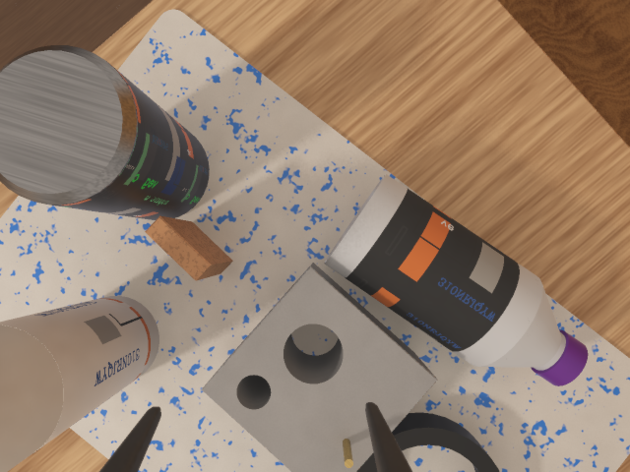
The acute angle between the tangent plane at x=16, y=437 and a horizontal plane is 65°.
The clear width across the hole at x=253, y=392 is 18 mm.
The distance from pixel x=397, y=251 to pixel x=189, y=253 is 111 mm.
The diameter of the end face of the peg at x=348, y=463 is 4 mm.
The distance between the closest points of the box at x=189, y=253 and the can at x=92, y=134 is 6 mm.
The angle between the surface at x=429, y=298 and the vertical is 62°.
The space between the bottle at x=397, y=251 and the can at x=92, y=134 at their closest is 92 mm.
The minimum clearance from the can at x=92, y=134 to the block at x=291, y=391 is 84 mm.
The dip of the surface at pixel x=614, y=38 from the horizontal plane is 90°.
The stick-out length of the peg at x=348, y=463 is 22 mm.
